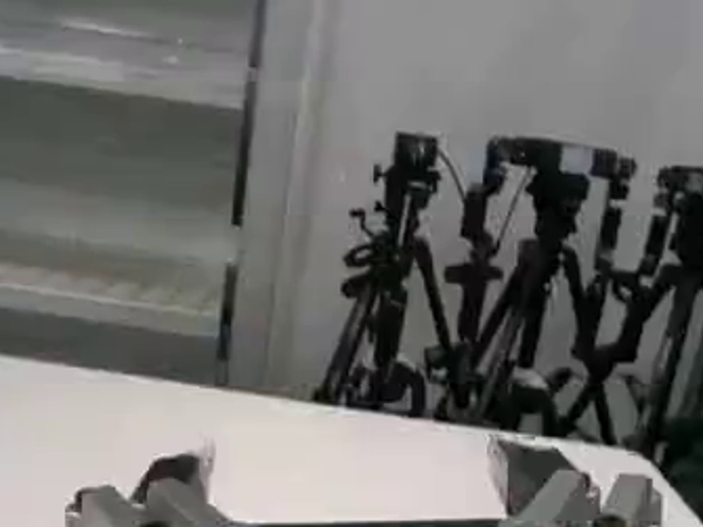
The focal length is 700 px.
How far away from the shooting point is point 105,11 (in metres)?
1.441

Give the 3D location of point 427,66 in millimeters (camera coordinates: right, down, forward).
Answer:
(168, -435, 1586)

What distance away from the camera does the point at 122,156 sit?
145.0 cm

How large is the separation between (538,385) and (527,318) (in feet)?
0.446

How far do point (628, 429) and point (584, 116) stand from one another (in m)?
0.703

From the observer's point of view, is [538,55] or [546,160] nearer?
[546,160]

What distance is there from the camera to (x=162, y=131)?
1440mm

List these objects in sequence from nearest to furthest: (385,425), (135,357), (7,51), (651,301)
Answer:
(385,425)
(7,51)
(651,301)
(135,357)

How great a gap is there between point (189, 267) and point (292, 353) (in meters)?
0.371

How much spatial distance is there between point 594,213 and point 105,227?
1040 millimetres

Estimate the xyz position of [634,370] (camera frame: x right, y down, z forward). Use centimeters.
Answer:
(59.4, 22.6, 144.9)

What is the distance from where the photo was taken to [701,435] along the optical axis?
1155 mm

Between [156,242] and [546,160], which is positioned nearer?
[546,160]

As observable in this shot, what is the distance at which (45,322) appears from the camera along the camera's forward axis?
1.488 m

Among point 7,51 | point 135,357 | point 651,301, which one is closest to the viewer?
point 7,51

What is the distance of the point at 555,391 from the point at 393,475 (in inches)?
34.12

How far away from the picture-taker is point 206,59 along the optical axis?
4.721 feet

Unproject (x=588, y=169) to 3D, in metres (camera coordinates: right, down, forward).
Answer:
(0.410, -0.161, 1.222)

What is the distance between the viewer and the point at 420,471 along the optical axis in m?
0.553

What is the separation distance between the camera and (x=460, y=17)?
5.155 ft

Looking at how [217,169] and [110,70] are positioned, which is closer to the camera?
[110,70]

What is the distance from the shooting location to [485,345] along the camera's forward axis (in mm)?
1247

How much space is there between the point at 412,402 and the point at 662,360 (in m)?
0.433
